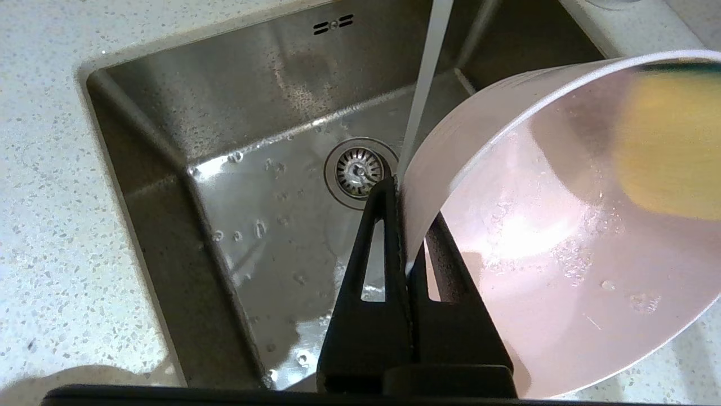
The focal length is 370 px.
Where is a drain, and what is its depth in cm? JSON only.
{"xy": [361, 161], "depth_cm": 56.0}
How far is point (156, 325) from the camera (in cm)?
25.5
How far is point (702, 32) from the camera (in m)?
0.410
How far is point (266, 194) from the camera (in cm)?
53.3
